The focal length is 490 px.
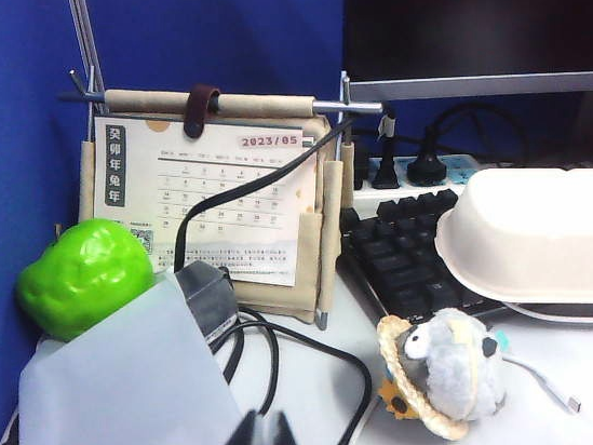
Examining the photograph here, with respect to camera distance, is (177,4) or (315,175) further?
(177,4)

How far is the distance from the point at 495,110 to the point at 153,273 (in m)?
0.41

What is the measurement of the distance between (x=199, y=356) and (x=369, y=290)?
152mm

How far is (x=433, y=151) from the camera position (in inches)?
18.77

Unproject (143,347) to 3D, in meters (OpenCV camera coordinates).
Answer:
(-0.083, 0.068, 0.271)

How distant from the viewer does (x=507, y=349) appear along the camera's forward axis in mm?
329

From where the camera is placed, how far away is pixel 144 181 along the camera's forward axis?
1.215ft

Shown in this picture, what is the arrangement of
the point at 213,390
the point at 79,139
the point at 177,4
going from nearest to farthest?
the point at 213,390
the point at 79,139
the point at 177,4

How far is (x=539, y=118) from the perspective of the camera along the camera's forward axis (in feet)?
1.81

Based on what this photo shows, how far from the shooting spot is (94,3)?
0.49 m

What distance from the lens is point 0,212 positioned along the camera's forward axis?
313 mm

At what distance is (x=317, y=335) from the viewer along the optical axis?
1.142ft

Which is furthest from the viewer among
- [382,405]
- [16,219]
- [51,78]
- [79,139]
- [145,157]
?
[79,139]

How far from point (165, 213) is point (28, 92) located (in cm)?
13.1

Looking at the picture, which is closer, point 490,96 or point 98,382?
point 98,382

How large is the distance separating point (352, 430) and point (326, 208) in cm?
14.4

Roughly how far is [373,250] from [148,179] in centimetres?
17.7

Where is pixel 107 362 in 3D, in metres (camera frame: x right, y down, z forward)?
(-0.099, 0.074, 0.264)

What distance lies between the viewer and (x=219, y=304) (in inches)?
12.85

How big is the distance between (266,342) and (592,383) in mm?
211

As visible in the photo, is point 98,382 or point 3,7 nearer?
point 98,382

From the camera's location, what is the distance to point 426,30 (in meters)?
0.38

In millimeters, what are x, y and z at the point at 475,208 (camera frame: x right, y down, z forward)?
(123, -9, 333)
